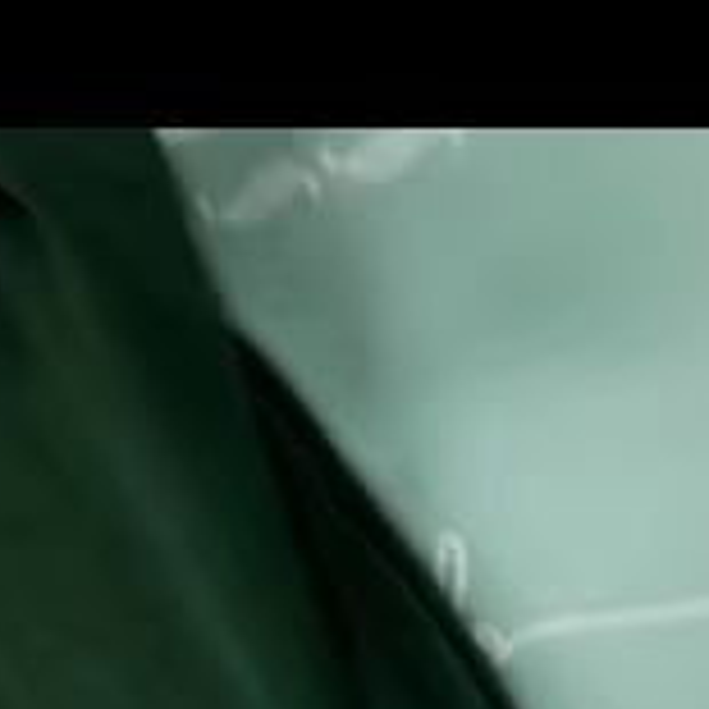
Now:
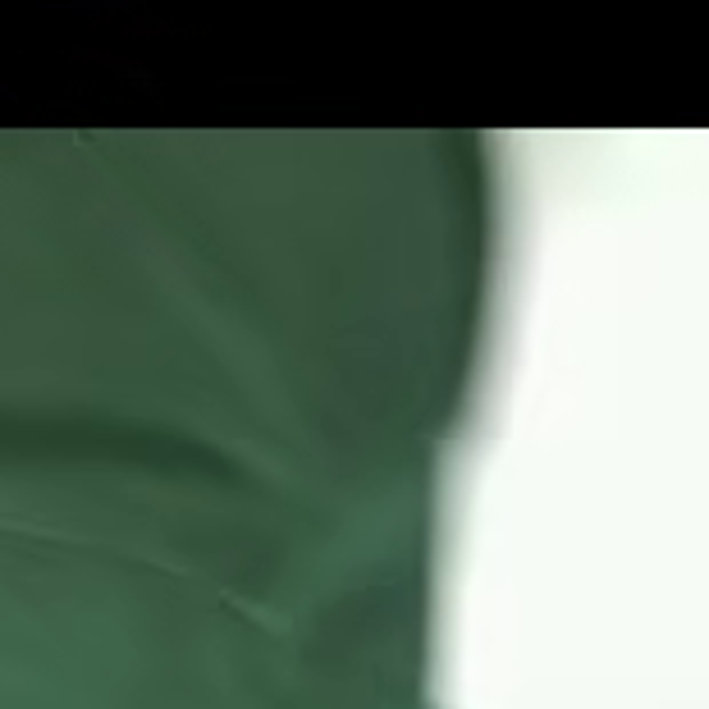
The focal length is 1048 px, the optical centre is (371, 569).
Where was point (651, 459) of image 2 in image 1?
out of view
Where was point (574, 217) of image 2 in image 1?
out of view
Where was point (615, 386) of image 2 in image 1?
out of view
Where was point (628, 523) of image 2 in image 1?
out of view
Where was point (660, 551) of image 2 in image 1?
out of view
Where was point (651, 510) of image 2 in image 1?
out of view
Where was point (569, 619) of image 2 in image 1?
out of view
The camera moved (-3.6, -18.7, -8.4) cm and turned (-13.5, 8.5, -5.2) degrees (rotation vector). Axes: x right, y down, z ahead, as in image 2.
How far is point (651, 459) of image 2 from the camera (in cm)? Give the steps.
In image 1: out of view, so can't triangulate
Depth ≈ 22.2 cm
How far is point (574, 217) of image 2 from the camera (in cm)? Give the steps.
In image 1: out of view, so can't triangulate
Depth ≈ 20.0 cm
